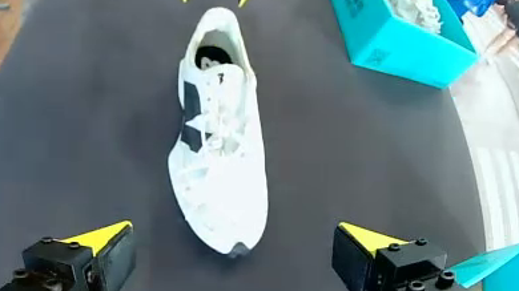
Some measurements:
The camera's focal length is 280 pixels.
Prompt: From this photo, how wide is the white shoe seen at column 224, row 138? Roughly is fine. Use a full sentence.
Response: Width-wise, the white shoe seen at column 224, row 138 comes in at 0.09 m.

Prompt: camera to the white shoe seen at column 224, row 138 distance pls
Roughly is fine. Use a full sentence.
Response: The white shoe seen at column 224, row 138 lies at roughly 0.29 m from the camera.

